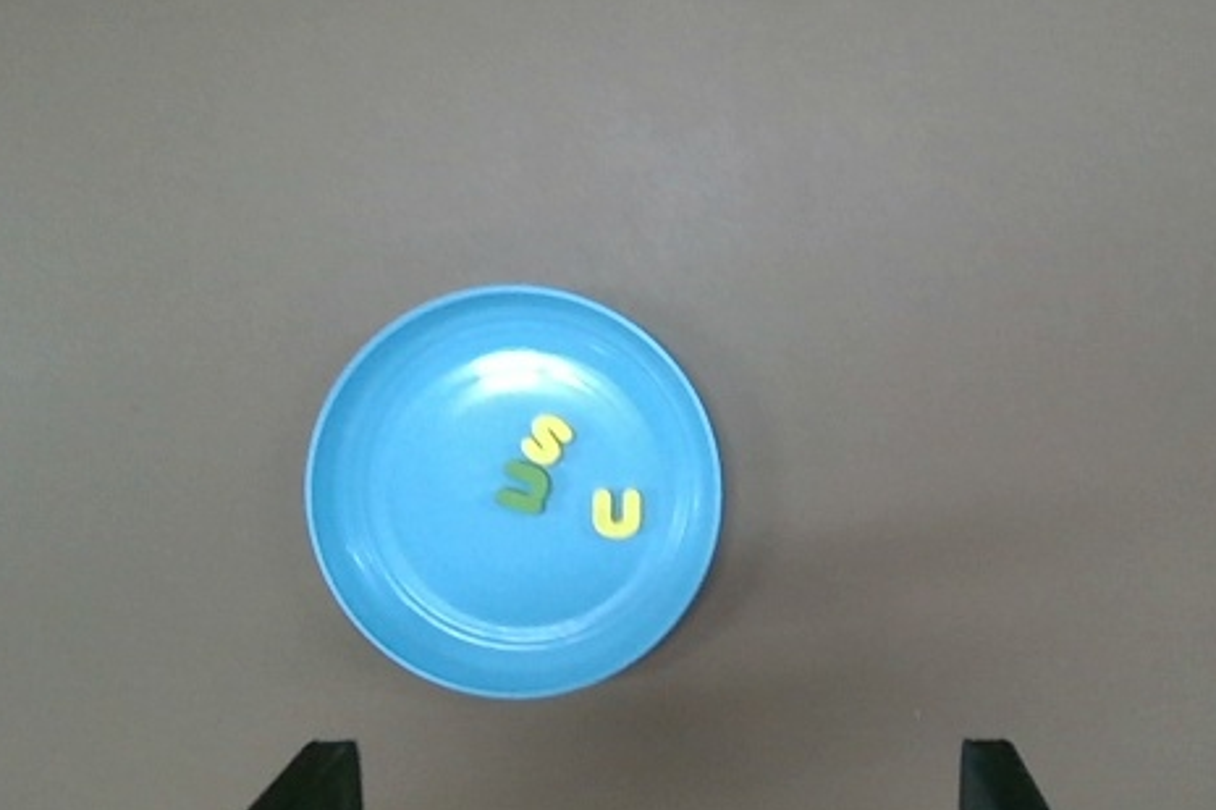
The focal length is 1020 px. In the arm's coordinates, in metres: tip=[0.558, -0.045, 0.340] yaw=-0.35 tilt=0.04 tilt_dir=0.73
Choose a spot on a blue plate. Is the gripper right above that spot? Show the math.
Blue plate: at (407, 536)
Going straight down, the gripper lands at: (695, 471)
Offset right in the image ≈ -0.142 m
Offset up in the image ≈ -0.029 m
Image right, in the arm's axes = (cos(yaw), sin(yaw)) = (cos(-0.35), sin(-0.35)) = (0.939, -0.343)
Image up, in the arm's axes = (-sin(yaw), cos(yaw)) = (0.343, 0.939)
Move = offset right × image right + offset up × image up = -0.142 × (0.939, -0.343) + (-0.029) × (0.343, 0.939) = (-0.143, 0.021) m
Goal = tip + move = (0.558, -0.045) + (-0.143, 0.021) = (0.415, -0.024) m
Distance to move = √((-0.143)² + 0.021²) = 0.145 m
Lined up (within 0.02 m)? 0.145 ≥ 0.02, so no
